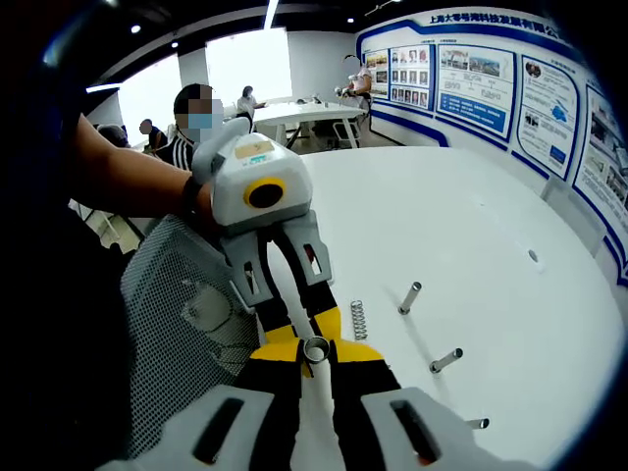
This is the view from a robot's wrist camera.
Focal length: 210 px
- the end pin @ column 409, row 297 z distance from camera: 230 mm
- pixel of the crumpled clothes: Not in view
